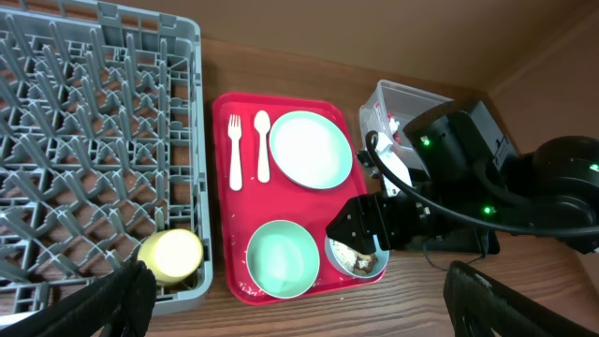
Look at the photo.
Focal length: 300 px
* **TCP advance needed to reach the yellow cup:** 20.8 centimetres
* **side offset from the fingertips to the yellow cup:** left by 15.2 centimetres
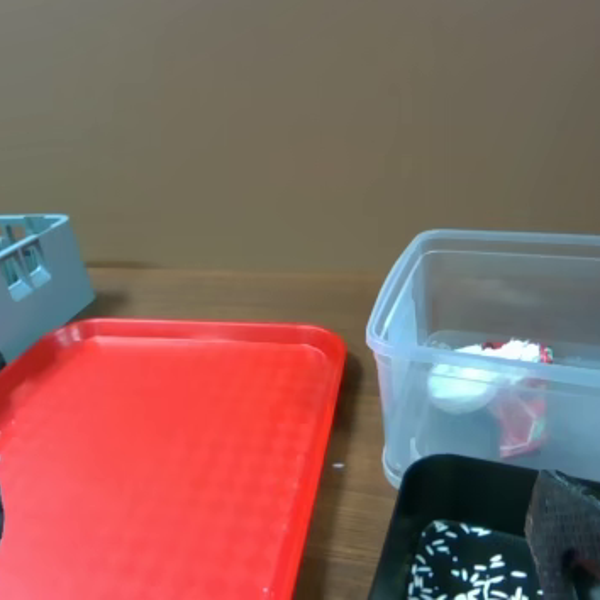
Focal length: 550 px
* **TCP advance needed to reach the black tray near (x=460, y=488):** 15.5 centimetres
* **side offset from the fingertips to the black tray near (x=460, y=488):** right by 10.5 centimetres
